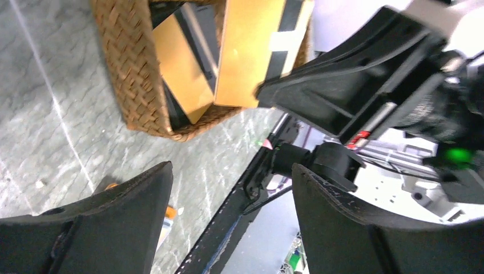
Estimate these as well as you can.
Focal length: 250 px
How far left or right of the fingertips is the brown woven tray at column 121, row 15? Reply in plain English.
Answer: Best guess: 68mm to the left.
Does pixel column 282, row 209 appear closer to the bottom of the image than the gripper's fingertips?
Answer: Yes.
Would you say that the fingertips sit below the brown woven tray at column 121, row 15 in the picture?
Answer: Yes.
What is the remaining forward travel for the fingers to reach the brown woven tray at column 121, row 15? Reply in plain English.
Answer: Still 72mm.
